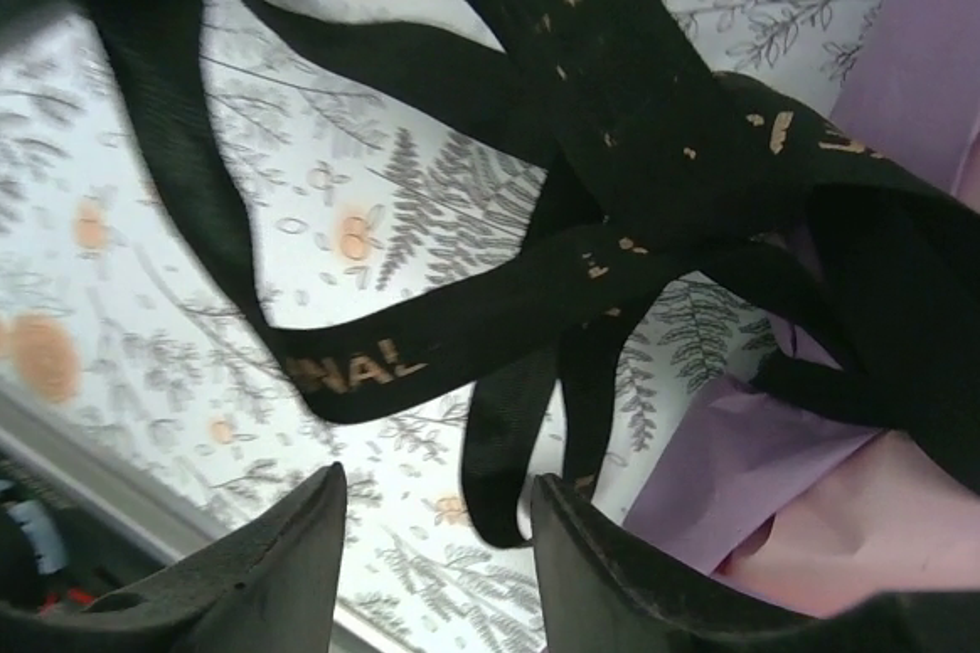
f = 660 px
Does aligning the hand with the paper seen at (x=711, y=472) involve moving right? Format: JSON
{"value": true}
